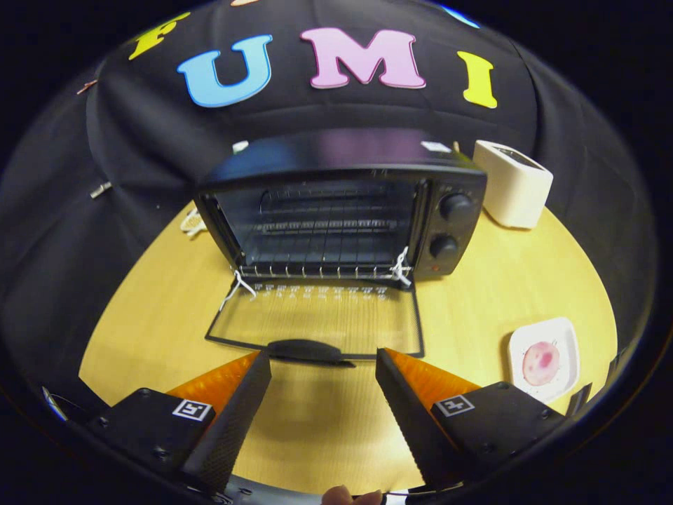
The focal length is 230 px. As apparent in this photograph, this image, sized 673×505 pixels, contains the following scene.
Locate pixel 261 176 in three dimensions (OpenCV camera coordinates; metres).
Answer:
(-0.077, -0.091, 0.217)

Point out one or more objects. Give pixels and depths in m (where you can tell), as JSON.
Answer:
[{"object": "food", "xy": [540, 362]}, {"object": "toaster oven", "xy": [339, 210]}, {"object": "door handle", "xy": [305, 350], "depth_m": 0.270}, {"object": "glass door", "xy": [318, 318]}, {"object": "wooden table", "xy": [149, 308], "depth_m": 0.360}, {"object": "small white plate", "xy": [563, 332]}]

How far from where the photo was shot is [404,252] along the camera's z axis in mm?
293

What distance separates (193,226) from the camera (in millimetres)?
533

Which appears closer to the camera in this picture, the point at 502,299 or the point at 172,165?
the point at 502,299

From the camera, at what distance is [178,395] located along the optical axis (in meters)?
0.067

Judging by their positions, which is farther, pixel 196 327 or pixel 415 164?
pixel 196 327

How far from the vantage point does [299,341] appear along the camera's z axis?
0.284 m

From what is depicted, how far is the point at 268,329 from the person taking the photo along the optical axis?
0.310 meters

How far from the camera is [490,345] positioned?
241 mm

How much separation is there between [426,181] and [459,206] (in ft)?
0.156

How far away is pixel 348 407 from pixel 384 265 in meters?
0.219

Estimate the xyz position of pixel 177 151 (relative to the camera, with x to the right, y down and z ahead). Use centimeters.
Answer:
(-57.9, -44.2, 61.7)

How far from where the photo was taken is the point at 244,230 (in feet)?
1.064

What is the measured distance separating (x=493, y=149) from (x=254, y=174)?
19.10 inches

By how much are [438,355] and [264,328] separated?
250mm

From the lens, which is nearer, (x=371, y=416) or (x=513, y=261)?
(x=371, y=416)

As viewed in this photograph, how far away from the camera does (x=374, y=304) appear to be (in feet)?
1.045
